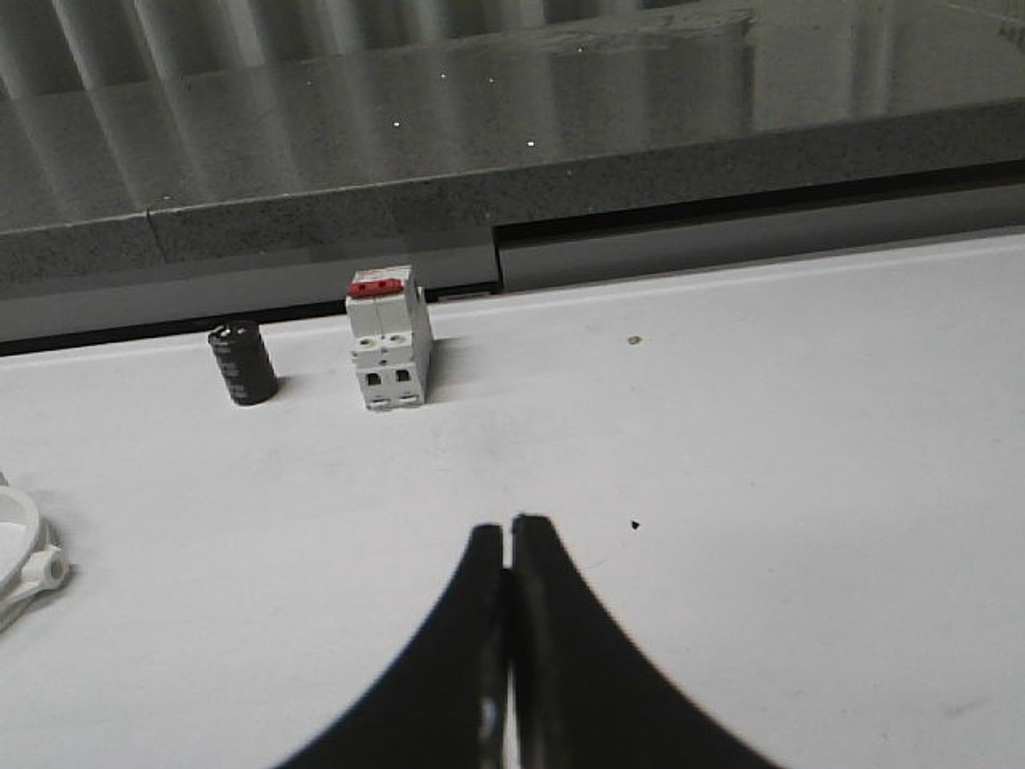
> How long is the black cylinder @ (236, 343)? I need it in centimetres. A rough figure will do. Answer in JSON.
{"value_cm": 5}
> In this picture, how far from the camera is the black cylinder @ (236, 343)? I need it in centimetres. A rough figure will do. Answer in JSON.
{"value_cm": 47}
